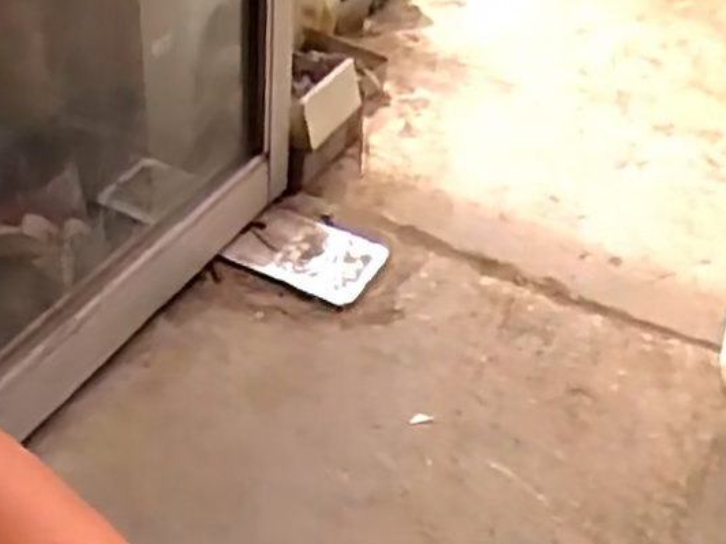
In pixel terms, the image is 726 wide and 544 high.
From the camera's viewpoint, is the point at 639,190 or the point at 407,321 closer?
the point at 407,321

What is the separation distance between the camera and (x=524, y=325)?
1.292m

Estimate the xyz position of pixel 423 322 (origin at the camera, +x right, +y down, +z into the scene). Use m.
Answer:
(0.075, 0.063, 1.284)

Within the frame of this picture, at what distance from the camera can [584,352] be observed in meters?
1.257

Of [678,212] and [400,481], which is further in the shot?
[678,212]

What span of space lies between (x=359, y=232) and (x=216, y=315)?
25.2 cm

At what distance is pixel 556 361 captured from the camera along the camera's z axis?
4.076ft

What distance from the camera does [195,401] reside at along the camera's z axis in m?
1.167

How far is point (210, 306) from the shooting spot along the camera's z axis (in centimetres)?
128.2

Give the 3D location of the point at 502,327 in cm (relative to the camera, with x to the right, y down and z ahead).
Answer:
(17.3, 6.9, 129.0)

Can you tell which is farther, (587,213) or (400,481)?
(587,213)

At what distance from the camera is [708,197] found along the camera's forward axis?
4.969 ft

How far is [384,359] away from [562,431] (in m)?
0.221

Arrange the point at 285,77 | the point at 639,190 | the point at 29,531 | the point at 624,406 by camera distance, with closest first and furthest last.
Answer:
the point at 29,531 → the point at 624,406 → the point at 285,77 → the point at 639,190

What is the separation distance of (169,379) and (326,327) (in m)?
0.206

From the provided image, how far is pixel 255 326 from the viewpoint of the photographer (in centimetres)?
125.2

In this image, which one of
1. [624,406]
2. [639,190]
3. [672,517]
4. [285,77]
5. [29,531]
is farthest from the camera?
[639,190]

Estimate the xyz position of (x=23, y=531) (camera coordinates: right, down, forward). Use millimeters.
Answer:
(-113, 86, 335)

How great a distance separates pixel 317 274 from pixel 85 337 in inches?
12.99

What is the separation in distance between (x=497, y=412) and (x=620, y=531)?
187 millimetres

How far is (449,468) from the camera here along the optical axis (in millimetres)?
1123

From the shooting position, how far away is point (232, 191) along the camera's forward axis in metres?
1.306

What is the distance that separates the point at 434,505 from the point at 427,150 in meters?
0.669
